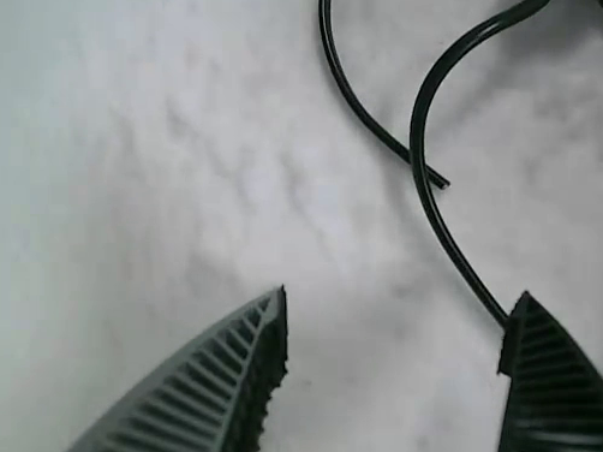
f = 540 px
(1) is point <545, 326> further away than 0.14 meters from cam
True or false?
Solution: False
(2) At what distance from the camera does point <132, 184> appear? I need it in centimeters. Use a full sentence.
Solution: The camera is separated from point <132, 184> by 20.2 centimeters.
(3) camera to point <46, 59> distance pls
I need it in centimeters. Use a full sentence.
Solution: Point <46, 59> has a depth from the camera of 22.5 centimeters.
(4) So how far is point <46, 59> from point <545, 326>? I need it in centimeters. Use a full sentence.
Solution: Point <545, 326> lies at a distance from point <46, 59> of about 21.2 centimeters.
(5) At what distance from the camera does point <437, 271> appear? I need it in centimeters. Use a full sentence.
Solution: Point <437, 271> has a depth from the camera of 16.1 centimeters.
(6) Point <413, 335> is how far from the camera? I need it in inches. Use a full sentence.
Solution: In this image, the depth of point <413, 335> is roughly 6.3 inches.
